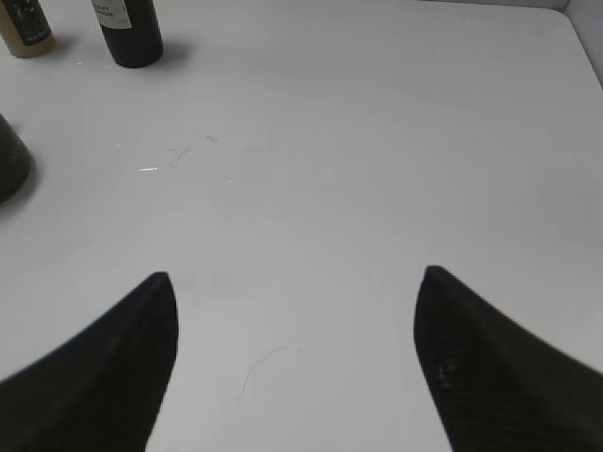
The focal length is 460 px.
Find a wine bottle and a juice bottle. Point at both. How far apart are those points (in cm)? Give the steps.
Wine bottle: at (127, 32), depth ≈ 48.6 cm
Juice bottle: at (24, 28), depth ≈ 50.6 cm
Offset across the image ≈ 12.1 cm
Depth offset = 50.6 − 48.6 = 2.0 cm
Distance = √(offset across the image² + depth offset²) = √(12.1² + 2.0²) = 12.3 cm
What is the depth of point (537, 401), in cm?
6.7
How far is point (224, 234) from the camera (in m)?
0.379
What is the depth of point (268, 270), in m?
0.359
